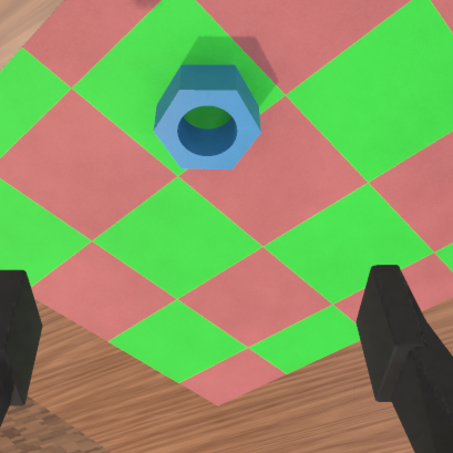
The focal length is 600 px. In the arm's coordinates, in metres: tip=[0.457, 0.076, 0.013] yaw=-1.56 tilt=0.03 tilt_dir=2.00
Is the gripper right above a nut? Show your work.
Nut: pixel (209, 141)
Where the gripper would land: (202, 117)
Offset right in the picture ≈ 0.003 m
Offset up in the picture ≈ -0.005 m
Picture right, in the arm's axes = (cos(yaw), sin(yaw)) = (cos(-1.56), sin(-1.56)) = (0.011, -1.000)
Picture up, in the arm's axes = (-sin(yaw), cos(yaw)) = (1.000, 0.011)
Move = offset right · picture right + offset up · picture up = 0.003 · (0.011, -1.000) + (-0.005) · (1.000, 0.011) = (-0.005, -0.003) m
Target = tip + move = (0.457, 0.076) + (-0.005, -0.003) = (0.452, 0.073) m
Distance to move = √((-0.005)² + (-0.003)²) = 0.006 m
Lined up (within 0.02 m)? 0.006 < 0.02, so yes
